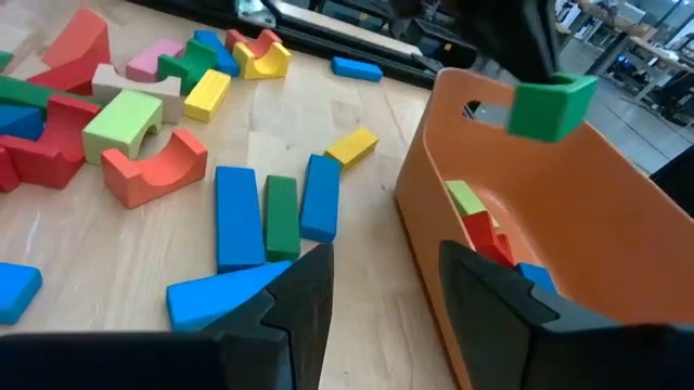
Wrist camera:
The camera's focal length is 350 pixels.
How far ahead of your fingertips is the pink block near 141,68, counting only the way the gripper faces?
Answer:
24 cm
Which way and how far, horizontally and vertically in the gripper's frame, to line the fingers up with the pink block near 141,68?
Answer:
left 20 cm and up 5 cm
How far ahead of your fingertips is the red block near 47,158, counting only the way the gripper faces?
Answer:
10 cm
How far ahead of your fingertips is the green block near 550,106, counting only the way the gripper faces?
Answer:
11 cm
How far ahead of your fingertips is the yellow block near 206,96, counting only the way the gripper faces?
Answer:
24 cm
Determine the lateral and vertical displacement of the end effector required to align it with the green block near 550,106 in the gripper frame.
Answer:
right 10 cm and up 3 cm
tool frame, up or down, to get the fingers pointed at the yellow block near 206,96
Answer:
up
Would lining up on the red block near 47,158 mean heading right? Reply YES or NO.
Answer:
NO
